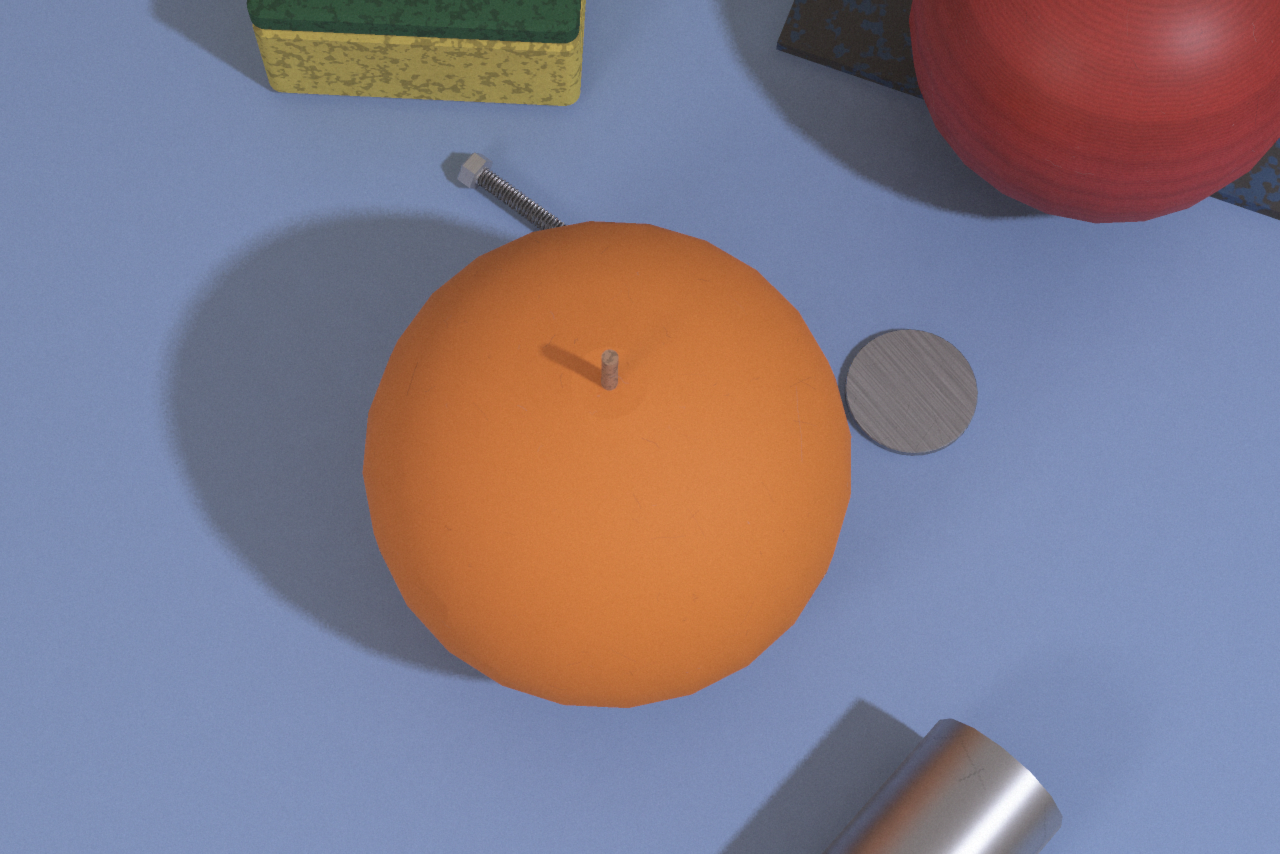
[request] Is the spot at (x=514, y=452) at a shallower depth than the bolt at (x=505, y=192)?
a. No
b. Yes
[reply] b.
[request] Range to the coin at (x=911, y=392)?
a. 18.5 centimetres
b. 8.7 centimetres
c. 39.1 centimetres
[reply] c.
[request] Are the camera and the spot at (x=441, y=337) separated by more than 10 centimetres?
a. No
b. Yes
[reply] b.
